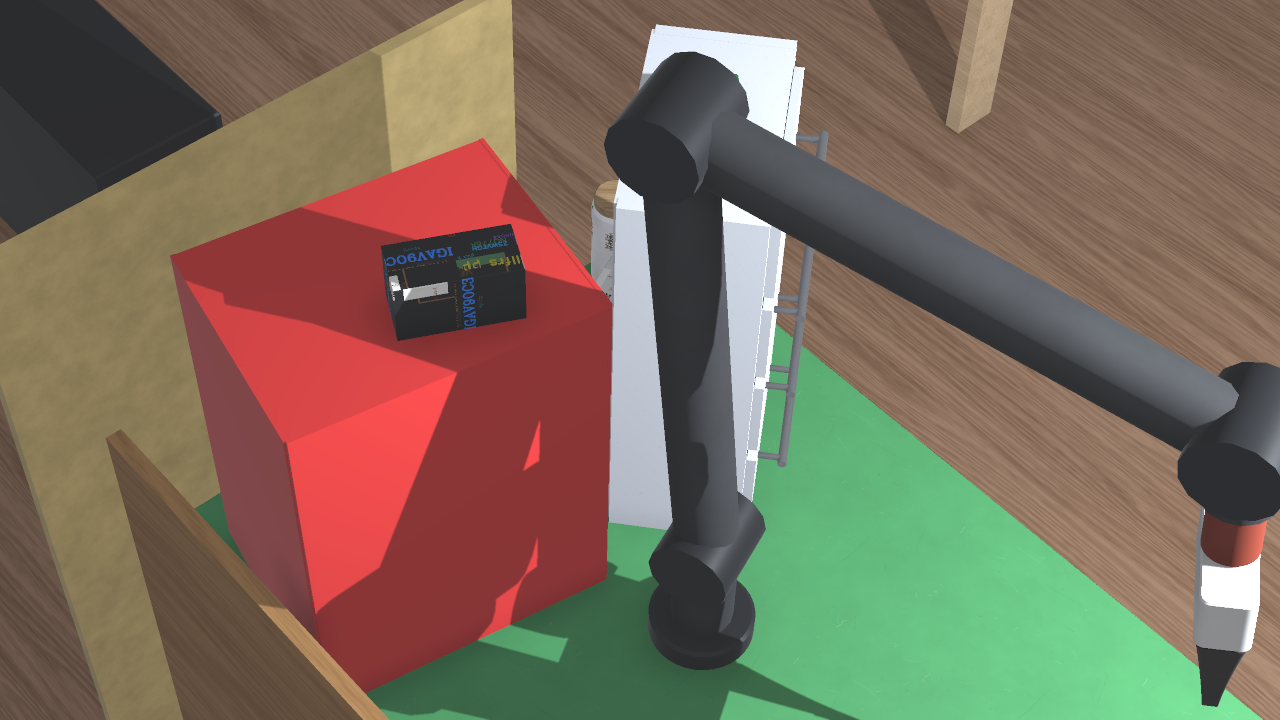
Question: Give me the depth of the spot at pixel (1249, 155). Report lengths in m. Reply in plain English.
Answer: Its depth is about 4.32 metres.

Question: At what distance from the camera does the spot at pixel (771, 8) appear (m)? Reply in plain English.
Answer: Approximately 4.60 metres.

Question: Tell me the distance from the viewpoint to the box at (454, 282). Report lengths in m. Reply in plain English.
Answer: Estimated at 1.99 metres.

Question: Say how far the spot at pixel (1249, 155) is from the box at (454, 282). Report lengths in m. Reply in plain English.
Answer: It's about 2.78 metres.

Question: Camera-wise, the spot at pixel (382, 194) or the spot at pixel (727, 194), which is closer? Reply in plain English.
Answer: Going with the spot at pixel (727, 194).

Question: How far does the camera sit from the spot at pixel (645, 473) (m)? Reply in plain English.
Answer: 2.40 metres.

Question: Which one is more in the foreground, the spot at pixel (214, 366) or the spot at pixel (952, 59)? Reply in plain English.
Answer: The spot at pixel (214, 366) is nearer.

